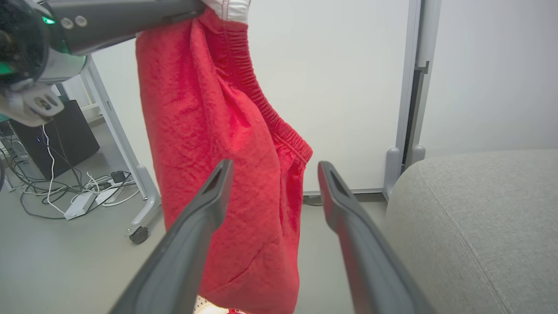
Between point (422, 112) and point (123, 107), the nearer to the camera turns out to be point (422, 112).
In camera coordinates, point (397, 63) has a depth of 22.6 inches.
From the lens, point (337, 65) is about 23.4 inches away.
Judging by eye, point (452, 125) is 25.0 inches from the camera.
